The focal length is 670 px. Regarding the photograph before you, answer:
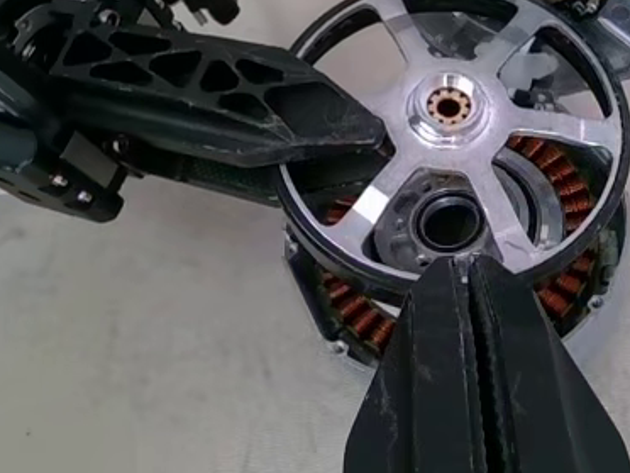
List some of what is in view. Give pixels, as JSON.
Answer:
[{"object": "motor housing", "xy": [534, 231]}]

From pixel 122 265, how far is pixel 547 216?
15.0cm

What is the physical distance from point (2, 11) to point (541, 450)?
0.151 meters

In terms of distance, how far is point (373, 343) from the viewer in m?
0.143

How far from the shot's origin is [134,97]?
0.149 meters

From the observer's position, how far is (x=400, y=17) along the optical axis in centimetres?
16.2

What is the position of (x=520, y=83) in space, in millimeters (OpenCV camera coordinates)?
(52, -39, 162)

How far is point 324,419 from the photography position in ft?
0.595

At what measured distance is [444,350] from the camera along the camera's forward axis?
7.4cm

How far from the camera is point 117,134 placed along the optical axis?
0.160 m

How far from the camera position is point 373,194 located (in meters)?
0.143

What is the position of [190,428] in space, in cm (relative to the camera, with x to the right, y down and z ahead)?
(-3.4, 5.2, 19.3)

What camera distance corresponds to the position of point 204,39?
15.1 centimetres

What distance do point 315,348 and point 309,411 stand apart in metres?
0.017

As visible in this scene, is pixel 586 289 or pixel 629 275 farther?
pixel 629 275

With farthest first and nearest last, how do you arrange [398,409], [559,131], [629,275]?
[629,275] → [559,131] → [398,409]

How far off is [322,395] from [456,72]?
3.76 inches

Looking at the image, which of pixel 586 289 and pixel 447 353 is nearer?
pixel 447 353
